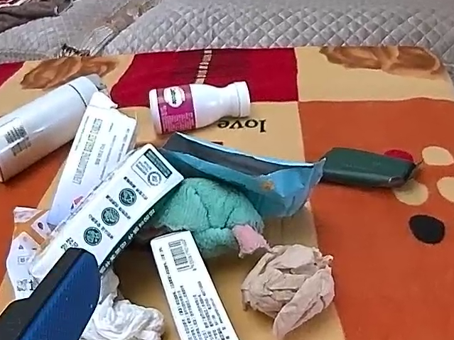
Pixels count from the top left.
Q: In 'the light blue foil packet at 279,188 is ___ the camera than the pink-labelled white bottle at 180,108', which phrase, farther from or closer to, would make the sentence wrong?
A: farther from
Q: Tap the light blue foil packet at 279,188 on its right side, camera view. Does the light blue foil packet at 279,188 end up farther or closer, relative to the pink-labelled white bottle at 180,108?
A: closer
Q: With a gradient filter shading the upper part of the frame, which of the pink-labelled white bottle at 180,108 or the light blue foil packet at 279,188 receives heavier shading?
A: the pink-labelled white bottle
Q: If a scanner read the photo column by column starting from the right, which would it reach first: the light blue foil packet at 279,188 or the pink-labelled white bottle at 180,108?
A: the light blue foil packet
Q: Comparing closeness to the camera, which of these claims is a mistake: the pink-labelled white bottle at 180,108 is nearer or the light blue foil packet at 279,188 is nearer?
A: the pink-labelled white bottle is nearer
